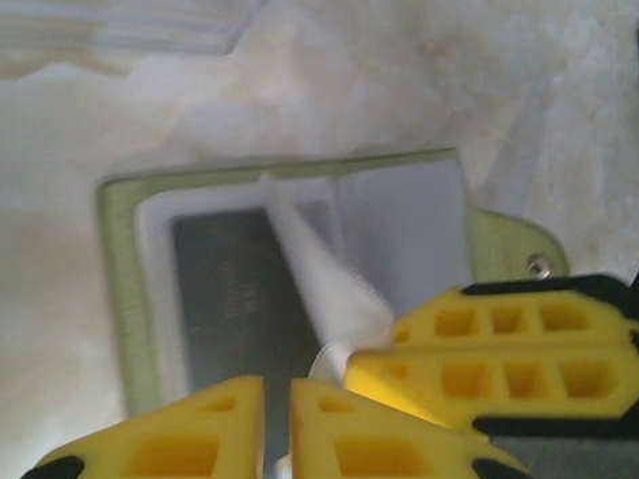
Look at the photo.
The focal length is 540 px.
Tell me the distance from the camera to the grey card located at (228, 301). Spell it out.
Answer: fifteen centimetres
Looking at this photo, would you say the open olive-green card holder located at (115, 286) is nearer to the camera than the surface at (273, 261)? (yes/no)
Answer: yes
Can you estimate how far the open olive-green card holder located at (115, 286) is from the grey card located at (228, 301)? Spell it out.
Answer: three centimetres
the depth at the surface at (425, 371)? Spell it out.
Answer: twelve centimetres
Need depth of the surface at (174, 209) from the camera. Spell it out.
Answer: fourteen centimetres
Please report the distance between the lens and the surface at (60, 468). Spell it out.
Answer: six centimetres
